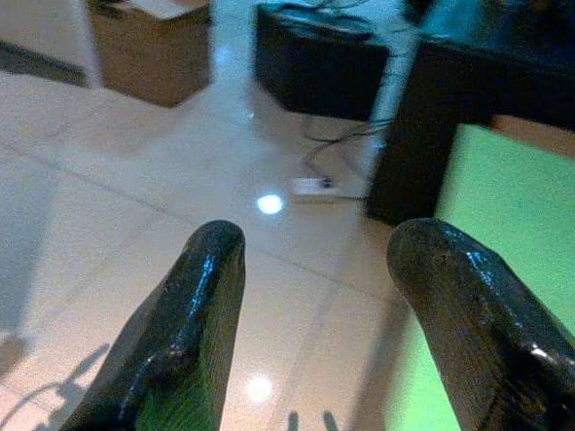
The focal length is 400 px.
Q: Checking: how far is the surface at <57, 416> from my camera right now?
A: About 72.4 cm
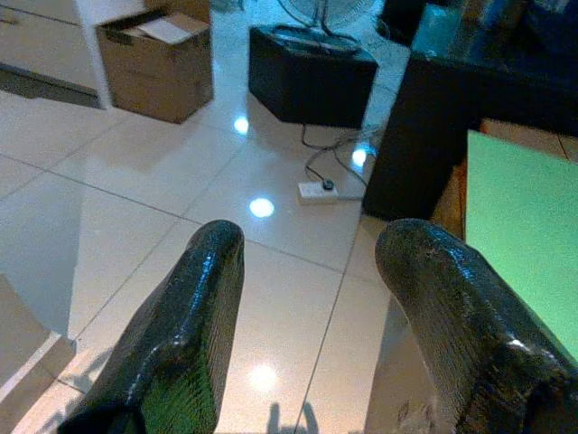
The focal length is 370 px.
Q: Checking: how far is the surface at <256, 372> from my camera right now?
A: About 81.2 cm
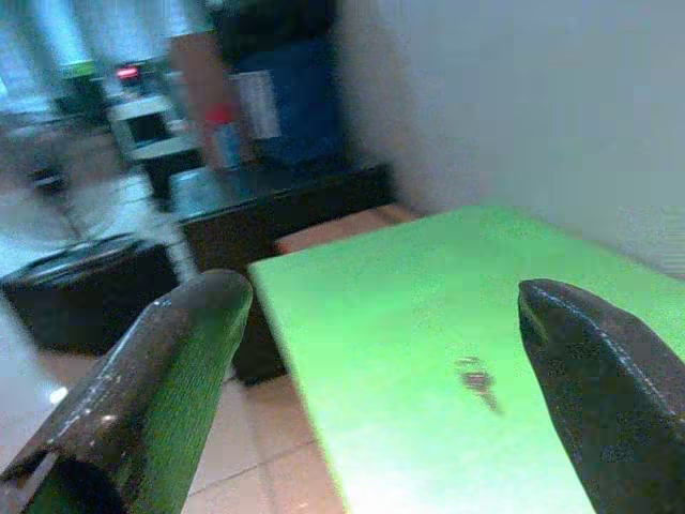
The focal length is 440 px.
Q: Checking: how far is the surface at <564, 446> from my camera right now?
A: About 8.4 cm
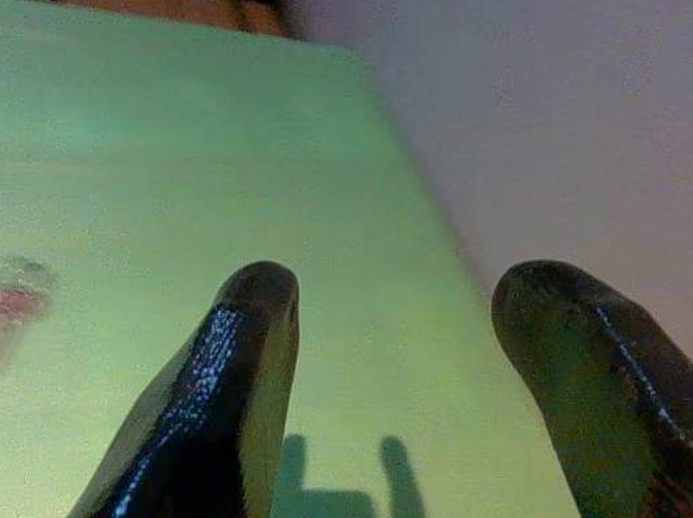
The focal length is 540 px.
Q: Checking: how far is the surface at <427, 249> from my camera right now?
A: About 39.2 cm
